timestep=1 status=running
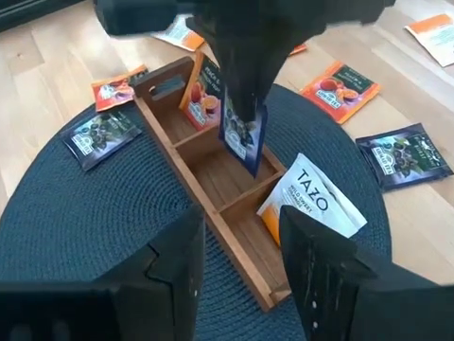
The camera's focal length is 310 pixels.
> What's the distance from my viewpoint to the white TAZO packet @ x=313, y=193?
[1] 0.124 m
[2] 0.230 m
[2]
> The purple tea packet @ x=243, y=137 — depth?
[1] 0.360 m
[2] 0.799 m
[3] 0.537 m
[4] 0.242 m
[4]
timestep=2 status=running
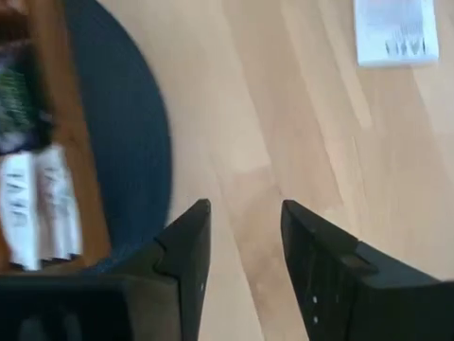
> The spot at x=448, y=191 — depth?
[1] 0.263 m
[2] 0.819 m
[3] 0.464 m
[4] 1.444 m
[1]
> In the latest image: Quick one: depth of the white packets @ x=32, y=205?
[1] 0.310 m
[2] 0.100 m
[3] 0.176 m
[3]
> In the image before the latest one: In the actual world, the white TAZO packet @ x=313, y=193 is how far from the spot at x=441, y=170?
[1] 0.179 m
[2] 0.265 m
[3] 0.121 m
[1]
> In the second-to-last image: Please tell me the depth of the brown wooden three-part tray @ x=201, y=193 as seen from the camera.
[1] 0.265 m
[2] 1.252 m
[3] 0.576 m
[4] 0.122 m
[1]
